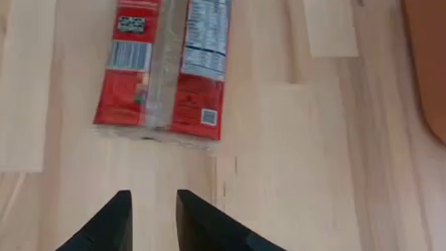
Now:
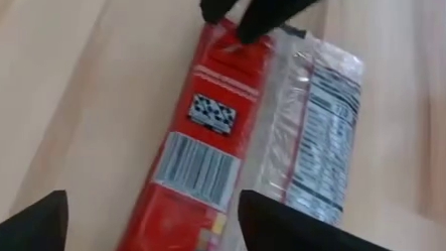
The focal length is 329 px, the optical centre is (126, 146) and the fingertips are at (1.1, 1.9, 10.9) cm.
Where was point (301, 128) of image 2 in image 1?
[188, 18]
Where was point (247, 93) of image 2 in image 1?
[149, 6]
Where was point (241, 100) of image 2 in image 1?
[146, 11]
